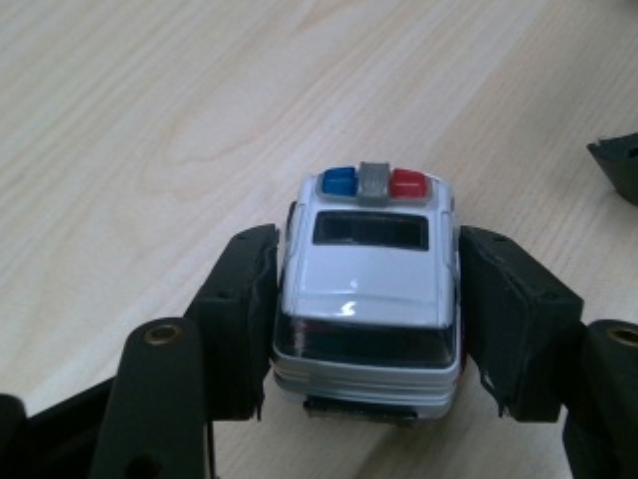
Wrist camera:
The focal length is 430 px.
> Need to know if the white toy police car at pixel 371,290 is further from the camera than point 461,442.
no
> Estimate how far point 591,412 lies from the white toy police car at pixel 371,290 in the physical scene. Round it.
roughly 0.04 m
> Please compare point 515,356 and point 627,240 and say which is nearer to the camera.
Point 515,356 is closest.
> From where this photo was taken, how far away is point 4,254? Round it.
It's about 0.14 m away.
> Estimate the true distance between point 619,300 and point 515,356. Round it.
Just about 0.06 m.
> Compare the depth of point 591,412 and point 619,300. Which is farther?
Point 619,300, it's more distant.
